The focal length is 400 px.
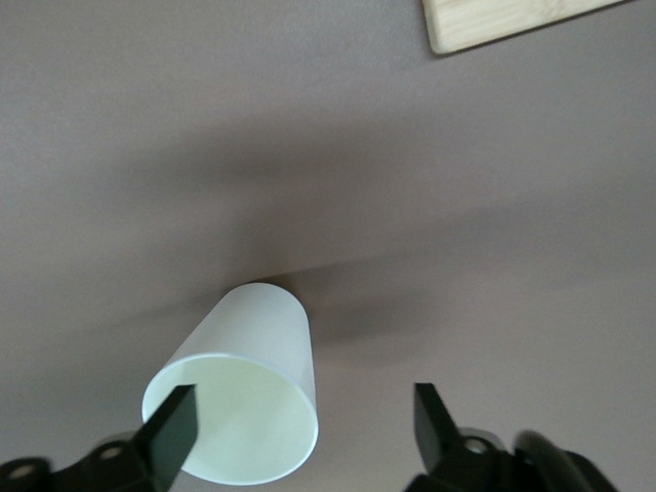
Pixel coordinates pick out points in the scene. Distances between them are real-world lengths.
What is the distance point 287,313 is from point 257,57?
0.425 feet

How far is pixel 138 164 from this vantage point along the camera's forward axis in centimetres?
21.2

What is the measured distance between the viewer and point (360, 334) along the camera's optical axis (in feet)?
0.82

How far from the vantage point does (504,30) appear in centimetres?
17.3

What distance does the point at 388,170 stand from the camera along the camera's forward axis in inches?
8.29

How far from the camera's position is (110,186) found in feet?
0.71

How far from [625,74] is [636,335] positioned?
0.520 feet

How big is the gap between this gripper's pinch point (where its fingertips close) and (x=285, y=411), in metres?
0.02

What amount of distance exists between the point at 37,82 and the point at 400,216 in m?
0.20

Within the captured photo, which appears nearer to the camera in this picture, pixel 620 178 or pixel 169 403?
pixel 169 403

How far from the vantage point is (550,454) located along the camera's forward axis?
0.324 ft

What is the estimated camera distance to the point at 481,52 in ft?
0.61

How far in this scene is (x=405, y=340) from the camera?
25.2 centimetres

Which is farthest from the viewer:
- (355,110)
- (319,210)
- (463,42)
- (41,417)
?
(41,417)

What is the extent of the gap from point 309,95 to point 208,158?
0.204 ft

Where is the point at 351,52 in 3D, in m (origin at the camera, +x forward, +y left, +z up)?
(0.189, -0.010, 0.093)

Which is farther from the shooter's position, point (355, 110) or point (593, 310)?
point (593, 310)

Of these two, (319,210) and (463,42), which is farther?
(319,210)

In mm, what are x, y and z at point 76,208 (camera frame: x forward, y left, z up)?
(222, 143, 22)

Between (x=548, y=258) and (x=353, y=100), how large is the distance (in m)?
0.14

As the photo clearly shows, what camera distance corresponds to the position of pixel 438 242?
226 mm

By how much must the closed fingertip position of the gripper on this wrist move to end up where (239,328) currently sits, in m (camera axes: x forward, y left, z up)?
(0.016, 0.031, 0.023)

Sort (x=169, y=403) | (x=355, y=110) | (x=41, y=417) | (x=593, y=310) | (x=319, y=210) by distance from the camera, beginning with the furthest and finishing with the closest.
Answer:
(x=41, y=417)
(x=593, y=310)
(x=319, y=210)
(x=355, y=110)
(x=169, y=403)

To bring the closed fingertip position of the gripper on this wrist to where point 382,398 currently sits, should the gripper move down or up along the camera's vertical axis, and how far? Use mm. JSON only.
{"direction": "down", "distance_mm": 43}

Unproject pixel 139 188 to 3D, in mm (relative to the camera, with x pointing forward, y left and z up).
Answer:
(217, 105, 33)

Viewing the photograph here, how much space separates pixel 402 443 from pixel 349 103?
23.6 centimetres

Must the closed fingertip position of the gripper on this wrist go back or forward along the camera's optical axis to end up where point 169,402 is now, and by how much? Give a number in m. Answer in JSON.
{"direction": "back", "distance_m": 0.030}
